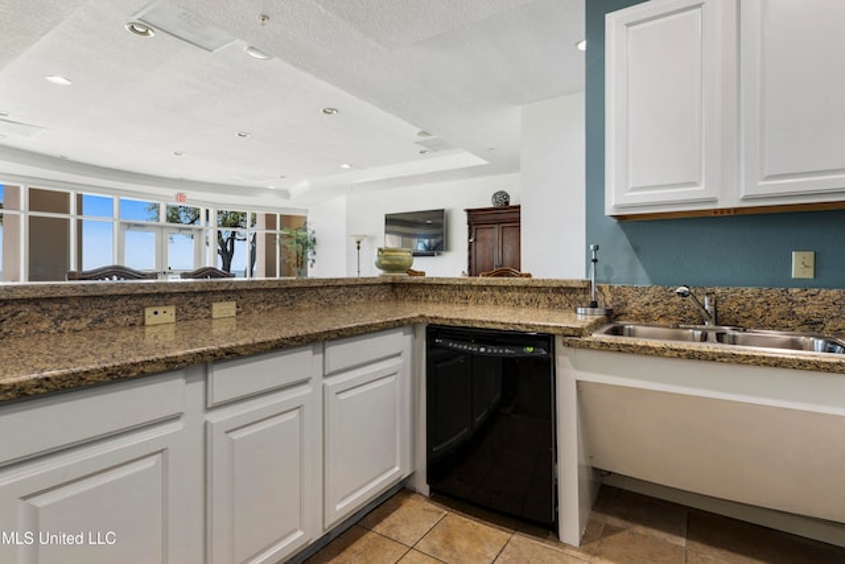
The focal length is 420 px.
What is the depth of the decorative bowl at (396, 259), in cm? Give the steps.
Edges: (375, 261), (412, 261)
Physical size ~ 25.4 cm
Size in the image = 412 - 375 = 37 px
Depth = focal length * physical size / size in the image = 420 * 25.4 / 37 = 288.3 cm
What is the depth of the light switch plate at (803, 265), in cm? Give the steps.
Edges: (803, 250), (803, 279)
Physical size ~ 11.8 cm
Size in the image = 279 - 250 = 29 px
Depth = focal length * physical size / size in the image = 420 * 11.8 / 29 = 170.9 cm
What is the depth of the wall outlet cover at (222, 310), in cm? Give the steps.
Edges: (211, 311), (237, 308)
Physical size ~ 11.4 cm
Size in the image = sqrt((237 - 211)**2 + (311 - 308)**2) = 26 px
Depth = focal length * physical size / size in the image = 420 * 11.4 / 26 = 184.2 cm
